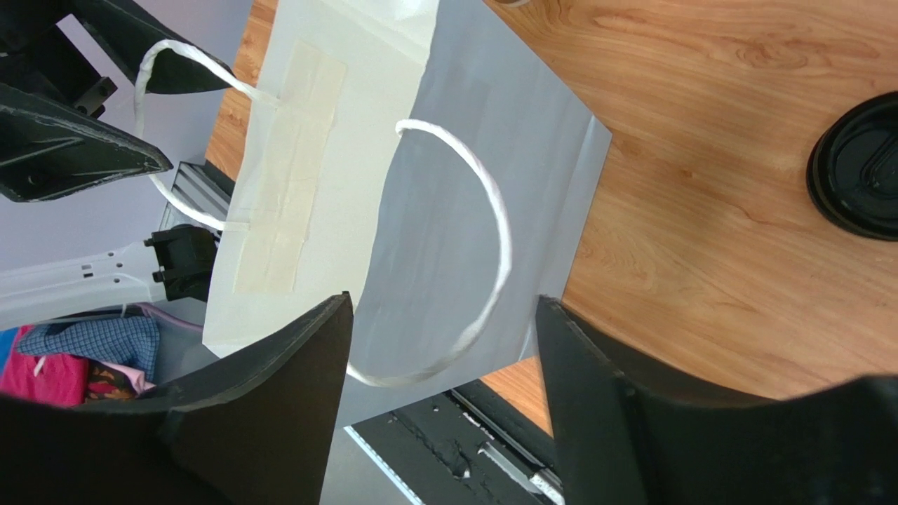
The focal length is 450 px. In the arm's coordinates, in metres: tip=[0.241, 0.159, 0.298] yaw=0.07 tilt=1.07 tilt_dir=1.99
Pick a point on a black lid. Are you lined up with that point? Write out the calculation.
Black lid: pixel (852, 167)
Spot straight below the gripper: (620, 293)
Error right in the image ≈ 0.152 m
Error up in the image ≈ 0.081 m
Image right, in the arm's axes = (cos(yaw), sin(yaw)) = (cos(0.07), sin(0.07)) = (0.998, 0.070)
Image up, in the arm's axes = (-sin(yaw), cos(yaw)) = (-0.070, 0.998)
Move = error right · image right + error up · image up = 0.152 · (0.998, 0.070) + 0.081 · (-0.070, 0.998) = (0.146, 0.091) m
Target = tip + move = (0.241, 0.159) + (0.146, 0.091) = (0.387, 0.250) m
Distance to move = √(0.146² + 0.091²) = 0.172 m
Lined up (within 0.02 m)? 0.172 ≥ 0.02, so no
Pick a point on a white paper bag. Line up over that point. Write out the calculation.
White paper bag: pixel (353, 200)
Spot straight below the gripper: (620, 293)
Error right in the image ≈ -0.139 m
Error up in the image ≈ 0.066 m
Image right, in the arm's axes = (cos(yaw), sin(yaw)) = (cos(0.07), sin(0.07)) = (0.998, 0.070)
Image up, in the arm's axes = (-sin(yaw), cos(yaw)) = (-0.070, 0.998)
Move = error right · image right + error up · image up = -0.139 · (0.998, 0.070) + 0.066 · (-0.070, 0.998) = (-0.143, 0.056) m
Target = tip + move = (0.241, 0.159) + (-0.143, 0.056) = (0.098, 0.215) m
Distance to move = √((-0.143)² + 0.056²) = 0.154 m
Lined up to begin with (within 0.02 m)? 0.154 ≥ 0.02, so no
